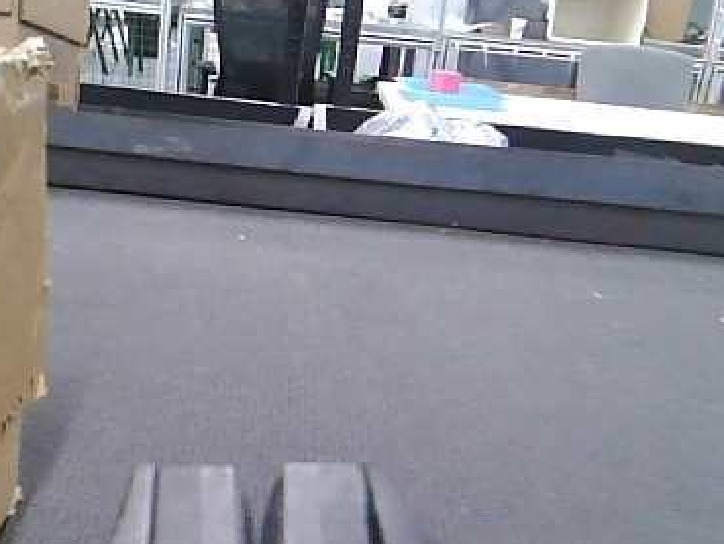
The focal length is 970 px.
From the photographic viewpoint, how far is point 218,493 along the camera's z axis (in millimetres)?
100

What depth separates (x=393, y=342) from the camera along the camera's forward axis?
26.59 inches

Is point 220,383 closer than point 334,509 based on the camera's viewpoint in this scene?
No

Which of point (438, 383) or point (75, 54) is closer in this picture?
point (438, 383)

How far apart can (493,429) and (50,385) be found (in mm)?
256

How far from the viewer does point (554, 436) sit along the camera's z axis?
0.564 metres

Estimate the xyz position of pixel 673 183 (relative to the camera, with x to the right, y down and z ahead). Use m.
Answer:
(0.325, -0.093, 1.065)

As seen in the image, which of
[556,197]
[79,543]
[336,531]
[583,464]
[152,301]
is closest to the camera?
[336,531]

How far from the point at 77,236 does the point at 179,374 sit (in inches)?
12.54

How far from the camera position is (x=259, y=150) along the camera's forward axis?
103.5 centimetres

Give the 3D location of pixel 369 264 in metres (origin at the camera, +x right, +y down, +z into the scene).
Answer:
(0.007, -0.007, 0.859)

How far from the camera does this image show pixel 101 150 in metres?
1.021

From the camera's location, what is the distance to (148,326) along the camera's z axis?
25.55 inches

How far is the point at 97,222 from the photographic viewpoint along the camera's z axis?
2.967 ft

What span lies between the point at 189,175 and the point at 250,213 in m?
0.084

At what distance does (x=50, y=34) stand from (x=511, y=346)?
621 mm

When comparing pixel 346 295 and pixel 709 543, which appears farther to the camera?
pixel 346 295

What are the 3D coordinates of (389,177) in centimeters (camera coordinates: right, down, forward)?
(2.9, -10.1, 105.1)

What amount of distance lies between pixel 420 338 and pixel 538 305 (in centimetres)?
15.0

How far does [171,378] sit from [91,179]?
0.521 metres

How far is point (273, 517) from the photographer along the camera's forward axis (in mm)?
99

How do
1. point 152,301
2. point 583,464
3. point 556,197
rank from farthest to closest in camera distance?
point 556,197 > point 152,301 > point 583,464

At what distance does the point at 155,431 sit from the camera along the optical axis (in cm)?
50.5
